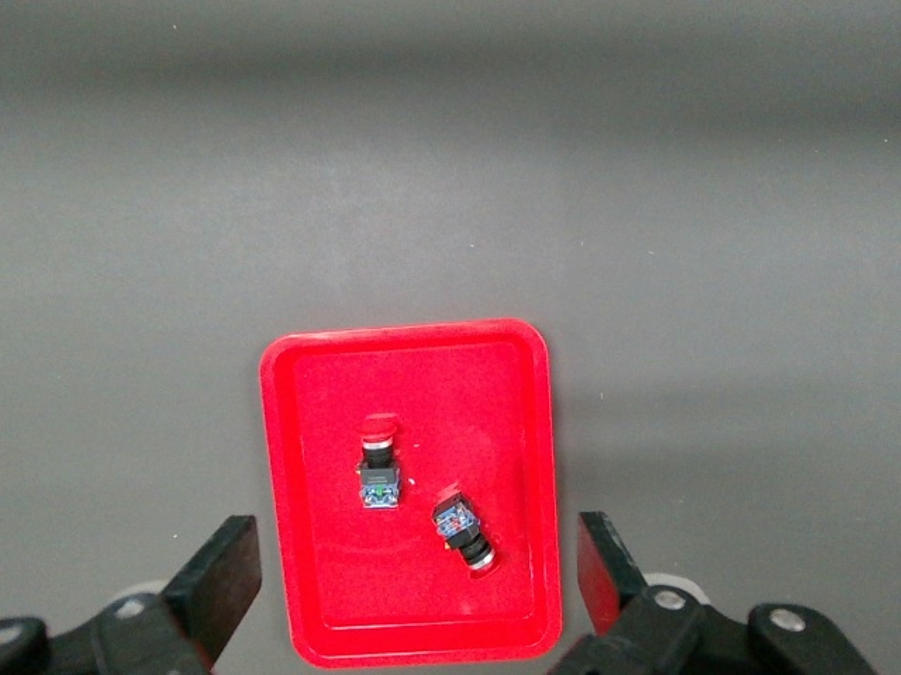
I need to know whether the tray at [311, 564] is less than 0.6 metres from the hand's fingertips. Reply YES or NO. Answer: YES
